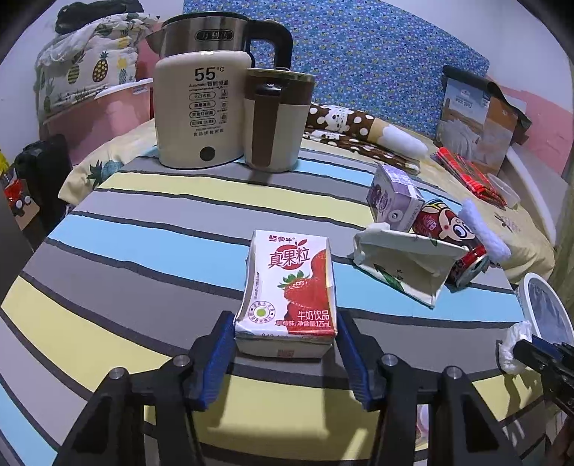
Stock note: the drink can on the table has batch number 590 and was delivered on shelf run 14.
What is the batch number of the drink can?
590
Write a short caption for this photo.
Robot gripper reaching for a drink carton
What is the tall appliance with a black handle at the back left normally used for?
Blending or heating food and drinks
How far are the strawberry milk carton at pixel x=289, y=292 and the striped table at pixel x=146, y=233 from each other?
15cm
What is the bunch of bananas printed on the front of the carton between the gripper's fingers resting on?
The front of that carton shows strawberries, not bananas.
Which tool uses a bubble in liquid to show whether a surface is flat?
A spirit level
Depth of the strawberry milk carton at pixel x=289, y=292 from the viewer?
12cm
